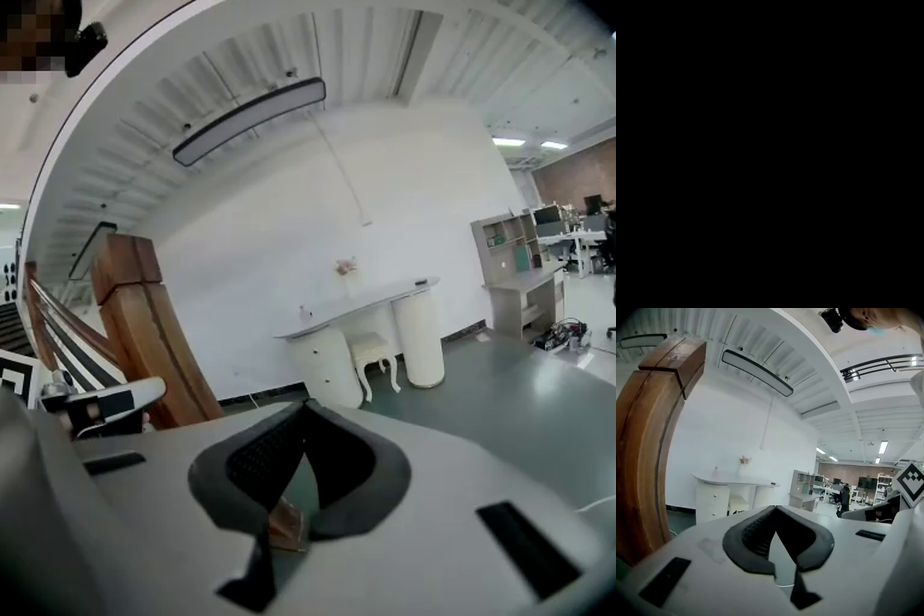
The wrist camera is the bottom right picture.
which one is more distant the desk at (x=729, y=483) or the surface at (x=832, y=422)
the surface at (x=832, y=422)
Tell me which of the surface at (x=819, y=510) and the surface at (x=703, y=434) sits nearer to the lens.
the surface at (x=703, y=434)
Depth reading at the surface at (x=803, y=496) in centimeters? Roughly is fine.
approx. 200 centimeters
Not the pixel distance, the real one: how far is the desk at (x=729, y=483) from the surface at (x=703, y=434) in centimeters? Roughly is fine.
approx. 89 centimeters
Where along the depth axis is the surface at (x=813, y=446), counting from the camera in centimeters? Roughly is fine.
approx. 259 centimeters
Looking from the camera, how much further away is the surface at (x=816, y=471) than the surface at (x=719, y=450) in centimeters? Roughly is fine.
approx. 325 centimeters
